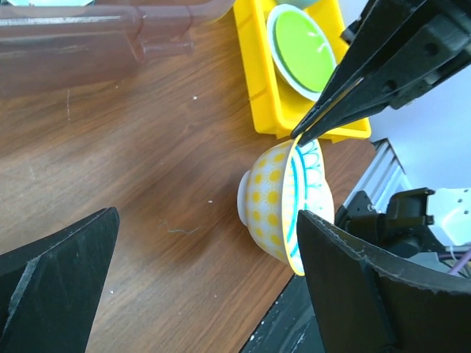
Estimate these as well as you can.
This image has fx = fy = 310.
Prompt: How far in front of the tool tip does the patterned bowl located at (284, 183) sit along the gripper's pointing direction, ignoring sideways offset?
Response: The patterned bowl located at (284, 183) is 5.3cm ahead.

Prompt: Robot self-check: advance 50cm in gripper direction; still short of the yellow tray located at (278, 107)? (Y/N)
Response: N

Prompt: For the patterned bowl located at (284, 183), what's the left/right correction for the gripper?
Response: It comes to 5.1cm to the right.

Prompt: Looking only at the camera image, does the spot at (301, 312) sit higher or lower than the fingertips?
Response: In the camera image, the spot at (301, 312) appears lower than the fingertips.

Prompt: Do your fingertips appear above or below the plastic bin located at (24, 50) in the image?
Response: In the image, the fingertips are below the plastic bin located at (24, 50).

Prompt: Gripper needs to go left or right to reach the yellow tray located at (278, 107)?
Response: Right, judging by the image.

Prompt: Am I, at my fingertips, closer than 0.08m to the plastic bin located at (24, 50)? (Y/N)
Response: N

